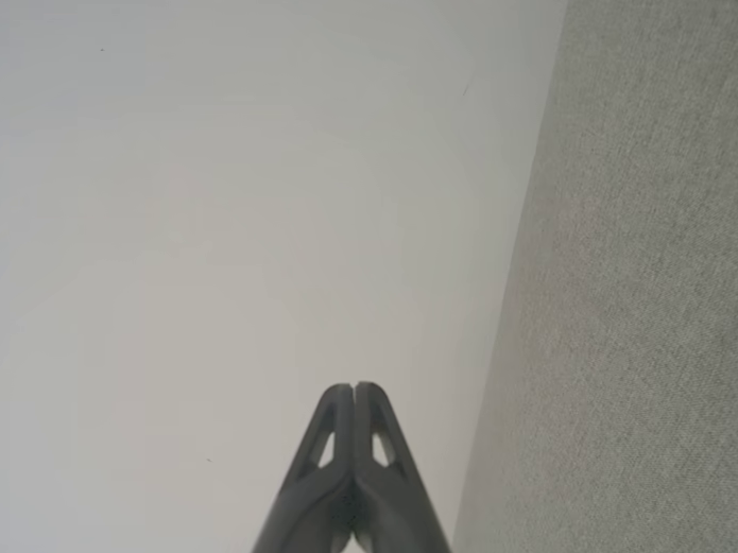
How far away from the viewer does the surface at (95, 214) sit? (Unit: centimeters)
About 54.9 cm
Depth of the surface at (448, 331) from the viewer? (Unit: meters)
About 0.643 m
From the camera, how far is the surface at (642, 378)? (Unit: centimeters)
About 19.5 cm
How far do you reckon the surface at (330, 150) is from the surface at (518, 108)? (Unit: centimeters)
About 19.2 cm
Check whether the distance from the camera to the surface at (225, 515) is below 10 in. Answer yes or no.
No
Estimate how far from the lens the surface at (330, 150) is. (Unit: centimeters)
About 55.9 cm
